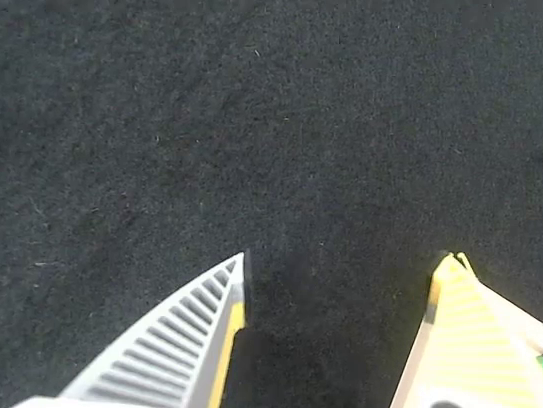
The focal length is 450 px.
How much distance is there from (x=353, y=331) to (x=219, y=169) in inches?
3.33

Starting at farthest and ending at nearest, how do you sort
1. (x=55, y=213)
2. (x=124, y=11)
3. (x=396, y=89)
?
(x=396, y=89) → (x=124, y=11) → (x=55, y=213)

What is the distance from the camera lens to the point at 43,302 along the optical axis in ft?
0.502

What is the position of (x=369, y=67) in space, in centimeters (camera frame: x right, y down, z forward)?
(4.6, -6.3, 21.1)

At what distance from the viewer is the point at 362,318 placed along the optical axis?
187mm

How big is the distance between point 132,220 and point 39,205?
3.1 centimetres

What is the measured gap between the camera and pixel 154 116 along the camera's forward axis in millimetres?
175

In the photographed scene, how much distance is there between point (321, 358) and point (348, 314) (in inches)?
0.81

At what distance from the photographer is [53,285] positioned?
6.10 inches

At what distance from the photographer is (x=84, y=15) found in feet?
0.571

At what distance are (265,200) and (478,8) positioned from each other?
161 mm

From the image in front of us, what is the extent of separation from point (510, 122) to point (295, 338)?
156 millimetres

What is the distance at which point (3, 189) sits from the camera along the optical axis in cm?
15.5

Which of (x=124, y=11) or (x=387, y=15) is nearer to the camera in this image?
(x=124, y=11)

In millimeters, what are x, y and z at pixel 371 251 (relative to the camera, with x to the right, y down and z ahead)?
(43, 20, 194)

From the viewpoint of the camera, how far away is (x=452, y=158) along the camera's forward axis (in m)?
0.216

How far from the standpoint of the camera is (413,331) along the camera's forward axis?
0.193 m

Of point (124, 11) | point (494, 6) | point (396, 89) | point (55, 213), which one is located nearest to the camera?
point (55, 213)

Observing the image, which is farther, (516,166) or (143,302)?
(516,166)

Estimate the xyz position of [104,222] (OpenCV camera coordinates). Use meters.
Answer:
(-0.060, 0.007, 0.163)

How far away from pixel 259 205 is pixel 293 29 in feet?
0.269

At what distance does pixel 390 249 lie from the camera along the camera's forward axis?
0.645 feet

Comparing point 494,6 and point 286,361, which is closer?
point 286,361
